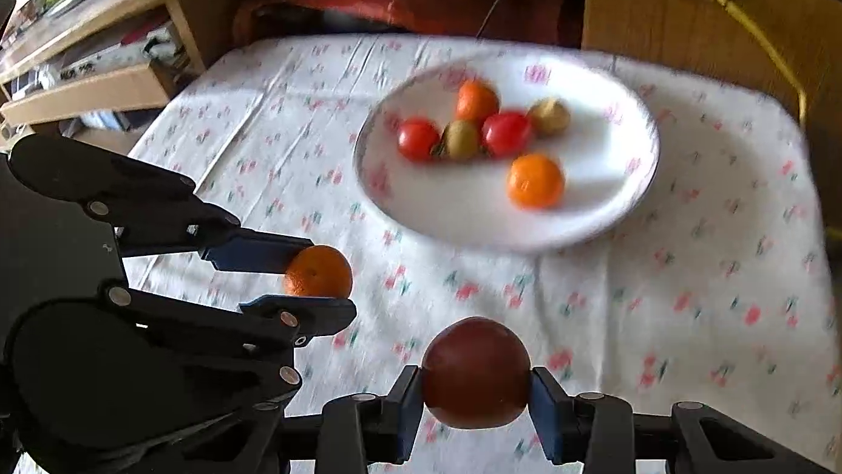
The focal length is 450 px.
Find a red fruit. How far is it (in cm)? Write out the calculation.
Position in the image: (507, 131)
Edge pixels: (482, 134), (532, 134)
Span in the image = 532 − 482 = 50 px
Physical span ≈ 3.0 cm
Distance from the camera = focal length × physical span / span in the image = 450 × 3.0 / 50 = 27.0 cm
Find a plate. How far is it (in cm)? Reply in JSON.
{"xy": [608, 151], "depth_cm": 27.0}
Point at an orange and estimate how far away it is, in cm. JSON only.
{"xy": [318, 271], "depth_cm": 18.3}
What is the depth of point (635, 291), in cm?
22.8
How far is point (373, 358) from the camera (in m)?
0.222
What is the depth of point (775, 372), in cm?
18.9
